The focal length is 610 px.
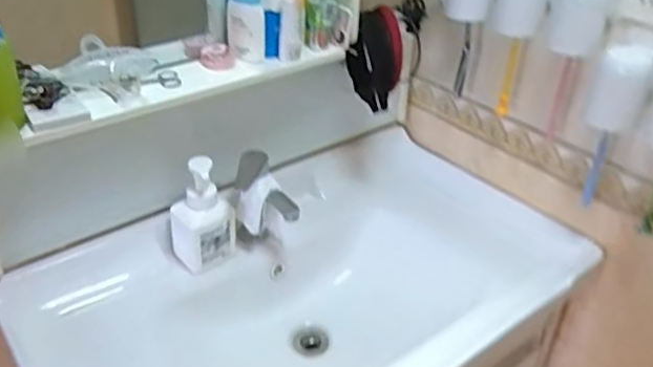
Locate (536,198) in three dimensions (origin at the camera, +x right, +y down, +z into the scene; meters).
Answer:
(0.358, 0.026, 1.067)

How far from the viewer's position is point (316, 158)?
1155 millimetres

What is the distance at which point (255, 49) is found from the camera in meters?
0.875

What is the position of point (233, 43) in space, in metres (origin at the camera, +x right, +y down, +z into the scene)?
(-0.133, -0.201, 0.869)

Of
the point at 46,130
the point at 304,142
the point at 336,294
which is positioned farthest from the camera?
the point at 304,142

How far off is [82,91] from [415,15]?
549 mm

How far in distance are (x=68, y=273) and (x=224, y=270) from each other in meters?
0.232

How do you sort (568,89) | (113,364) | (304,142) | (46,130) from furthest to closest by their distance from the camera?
(304,142)
(568,89)
(113,364)
(46,130)

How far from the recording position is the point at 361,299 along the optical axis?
1.039 m

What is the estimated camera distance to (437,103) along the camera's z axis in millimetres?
1186

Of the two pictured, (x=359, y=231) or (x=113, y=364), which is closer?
(x=113, y=364)

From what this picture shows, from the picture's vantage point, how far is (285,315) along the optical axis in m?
0.997

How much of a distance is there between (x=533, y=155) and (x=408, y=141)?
25.9 cm

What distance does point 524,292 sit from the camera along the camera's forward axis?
37.85 inches

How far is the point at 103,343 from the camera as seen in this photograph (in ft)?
2.705

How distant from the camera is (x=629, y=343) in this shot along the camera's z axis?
39.75 inches

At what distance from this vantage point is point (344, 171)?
116.4 centimetres

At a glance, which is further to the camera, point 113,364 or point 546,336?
point 546,336

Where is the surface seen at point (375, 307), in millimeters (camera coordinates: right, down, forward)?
(81, 208, 1038)

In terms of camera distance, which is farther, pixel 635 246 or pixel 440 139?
pixel 440 139

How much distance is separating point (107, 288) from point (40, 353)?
0.137m

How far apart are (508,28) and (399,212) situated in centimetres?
38.5

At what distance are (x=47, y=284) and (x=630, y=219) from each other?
2.785ft
